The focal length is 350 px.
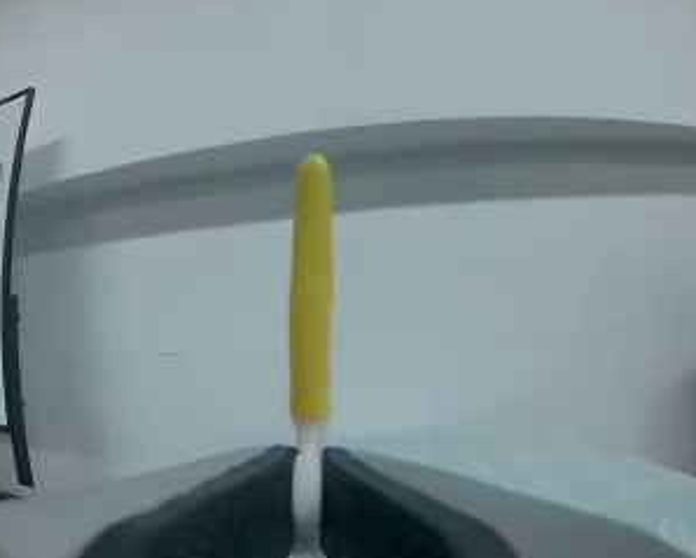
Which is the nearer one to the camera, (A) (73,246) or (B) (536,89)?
(B) (536,89)

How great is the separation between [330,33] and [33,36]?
1.22m

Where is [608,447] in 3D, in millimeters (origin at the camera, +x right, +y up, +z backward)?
(775, -493, -871)

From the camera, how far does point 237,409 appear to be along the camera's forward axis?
912 millimetres

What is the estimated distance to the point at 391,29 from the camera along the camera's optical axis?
2.754 feet

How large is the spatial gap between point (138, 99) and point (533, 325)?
1279mm

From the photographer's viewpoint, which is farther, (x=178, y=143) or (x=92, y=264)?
(x=92, y=264)

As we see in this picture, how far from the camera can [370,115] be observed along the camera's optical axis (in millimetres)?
809

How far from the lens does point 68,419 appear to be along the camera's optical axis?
91.5cm

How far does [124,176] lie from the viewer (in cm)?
87.4

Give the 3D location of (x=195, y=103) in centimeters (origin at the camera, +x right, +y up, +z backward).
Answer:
(-40.2, 47.1, -82.2)

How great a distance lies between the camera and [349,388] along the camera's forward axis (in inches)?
35.91

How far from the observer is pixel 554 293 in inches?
36.46

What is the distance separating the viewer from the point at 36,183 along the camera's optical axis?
809mm

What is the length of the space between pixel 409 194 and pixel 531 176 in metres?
0.37

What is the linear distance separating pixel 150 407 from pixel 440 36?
4.419 feet

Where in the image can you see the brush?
[311, 288]
